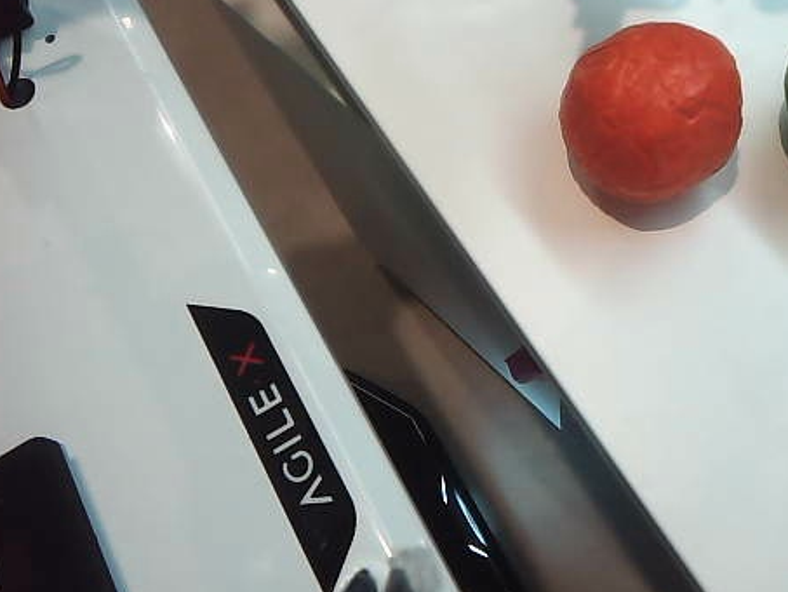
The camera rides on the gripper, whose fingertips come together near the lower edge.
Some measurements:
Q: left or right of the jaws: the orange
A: right
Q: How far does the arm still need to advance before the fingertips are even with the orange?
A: 8.8 in
